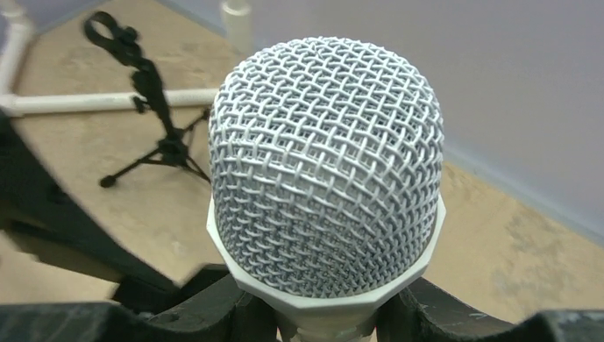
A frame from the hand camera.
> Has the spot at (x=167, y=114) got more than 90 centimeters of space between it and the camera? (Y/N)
N.
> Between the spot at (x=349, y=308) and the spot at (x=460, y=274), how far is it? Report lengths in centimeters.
48.3
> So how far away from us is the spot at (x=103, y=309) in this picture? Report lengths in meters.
0.035
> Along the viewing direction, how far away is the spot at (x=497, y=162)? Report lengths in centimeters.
59.1
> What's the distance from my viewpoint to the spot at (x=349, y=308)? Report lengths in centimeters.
7.9
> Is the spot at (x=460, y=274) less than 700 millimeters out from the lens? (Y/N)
Y.
